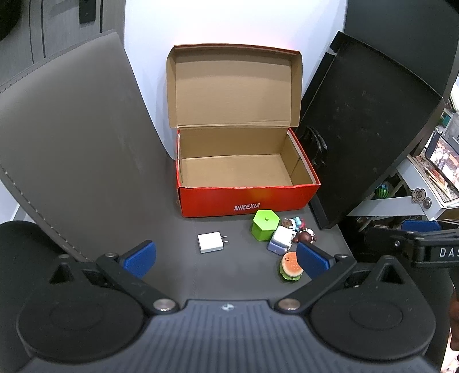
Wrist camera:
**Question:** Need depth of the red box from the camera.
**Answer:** 49.6 cm.

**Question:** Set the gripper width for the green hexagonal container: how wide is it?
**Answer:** 5.0 cm.

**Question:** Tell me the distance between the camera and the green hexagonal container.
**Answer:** 42.8 cm.

